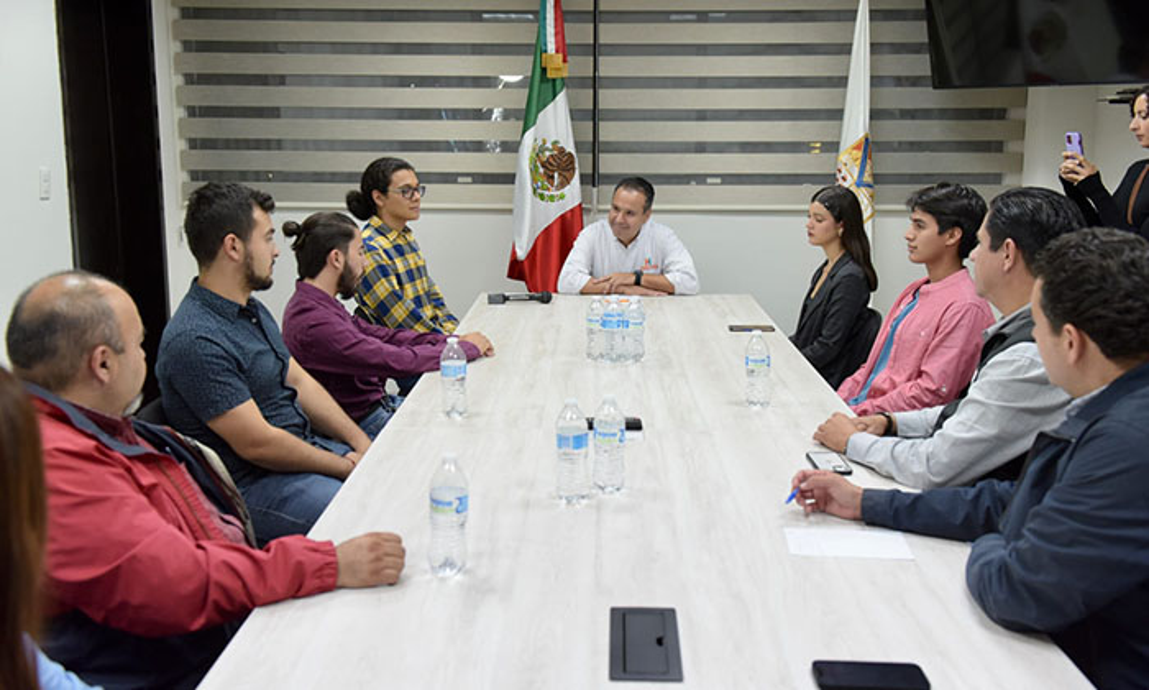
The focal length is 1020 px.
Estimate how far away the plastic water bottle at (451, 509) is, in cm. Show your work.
Opposite edges: (450, 455), (448, 577)
Physical size ≈ 19.6 cm
Apparent size = √((450 - 448)² + (577 - 455)²) = 122 px
Distance from the camera = focal length · physical size / apparent size = 1020 · 19.6 / 122 = 163.9 cm
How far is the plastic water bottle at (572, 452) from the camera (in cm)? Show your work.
Opposite edges: (571, 400), (573, 505)
Physical size ≈ 19.8 cm
Apparent size = √((573 - 571)² + (505 - 400)²) = 105 px
Distance from the camera = focal length · physical size / apparent size = 1020 · 19.8 / 105 = 192.3 cm
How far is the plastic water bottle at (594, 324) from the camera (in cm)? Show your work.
Opposite edges: (594, 297), (595, 360)
Physical size ≈ 21.2 cm
Apparent size = √((595 - 594)² + (360 - 297)²) = 63 px
Distance from the camera = focal length · physical size / apparent size = 1020 · 21.2 / 63 = 343.2 cm
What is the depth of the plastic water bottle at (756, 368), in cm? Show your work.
Opposite edges: (757, 329), (757, 407)
Physical size ≈ 20.7 cm
Apparent size = 407 - 329 = 78 px
Distance from the camera = focal length · physical size / apparent size = 1020 · 20.7 / 78 = 270.7 cm
